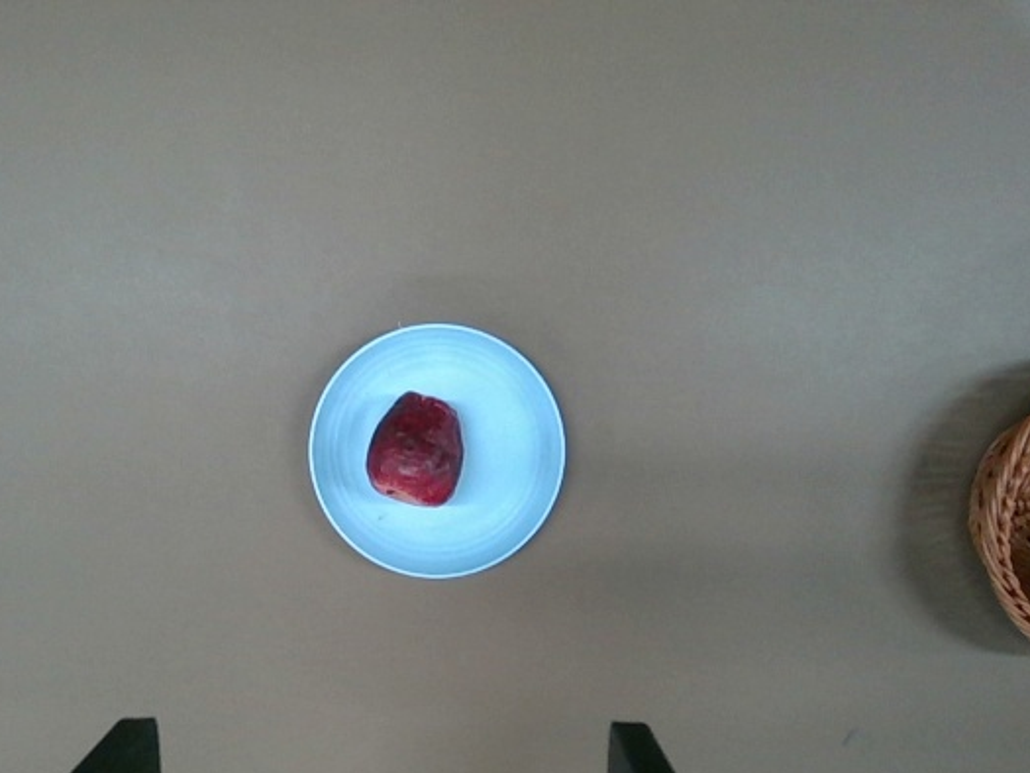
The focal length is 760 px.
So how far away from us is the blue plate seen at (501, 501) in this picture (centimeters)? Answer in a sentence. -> The blue plate seen at (501, 501) has a depth from the camera of 60.8 cm.
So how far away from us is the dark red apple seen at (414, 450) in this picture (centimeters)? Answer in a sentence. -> The dark red apple seen at (414, 450) has a depth from the camera of 52.8 cm.
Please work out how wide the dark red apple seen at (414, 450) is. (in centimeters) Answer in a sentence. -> From the image, the width of the dark red apple seen at (414, 450) is estimated at 6.8 cm.
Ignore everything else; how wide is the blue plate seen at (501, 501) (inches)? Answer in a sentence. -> The width across the blue plate seen at (501, 501) works out to 7.8 in.
